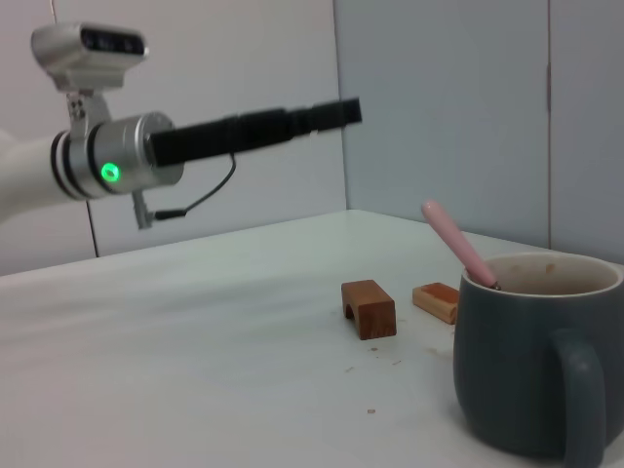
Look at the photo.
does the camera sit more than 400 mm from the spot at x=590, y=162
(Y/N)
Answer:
Y
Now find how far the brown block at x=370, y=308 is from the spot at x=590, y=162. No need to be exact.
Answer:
311 mm
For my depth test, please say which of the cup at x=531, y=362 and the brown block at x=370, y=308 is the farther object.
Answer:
The brown block
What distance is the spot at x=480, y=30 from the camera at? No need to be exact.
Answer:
689 mm
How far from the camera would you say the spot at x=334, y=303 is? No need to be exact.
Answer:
547 mm
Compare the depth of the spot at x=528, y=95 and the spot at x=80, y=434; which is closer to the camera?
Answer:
The spot at x=80, y=434
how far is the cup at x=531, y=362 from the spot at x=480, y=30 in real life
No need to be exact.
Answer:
513 mm
